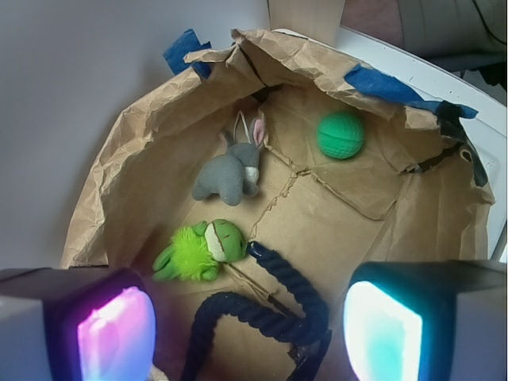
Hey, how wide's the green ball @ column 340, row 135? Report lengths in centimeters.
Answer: 3.8 cm.
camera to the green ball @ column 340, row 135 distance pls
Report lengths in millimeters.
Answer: 212 mm.
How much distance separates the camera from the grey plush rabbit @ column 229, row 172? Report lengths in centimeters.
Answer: 20.9 cm.
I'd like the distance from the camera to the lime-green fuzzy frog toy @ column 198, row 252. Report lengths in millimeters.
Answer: 209 mm.
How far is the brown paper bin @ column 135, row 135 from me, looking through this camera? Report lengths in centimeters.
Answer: 18.7 cm.
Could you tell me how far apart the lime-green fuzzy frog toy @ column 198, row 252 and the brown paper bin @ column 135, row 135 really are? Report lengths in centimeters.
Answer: 10.1 cm.
